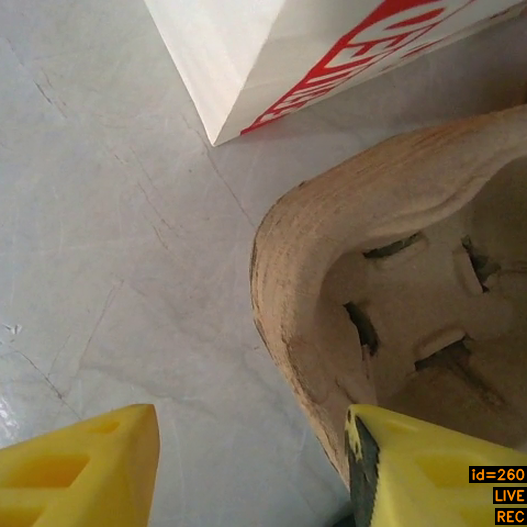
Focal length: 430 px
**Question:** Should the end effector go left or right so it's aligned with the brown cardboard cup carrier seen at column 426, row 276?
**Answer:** The brown cardboard cup carrier seen at column 426, row 276? right.

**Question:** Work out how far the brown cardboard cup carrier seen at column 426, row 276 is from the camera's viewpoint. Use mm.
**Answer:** 151 millimetres.

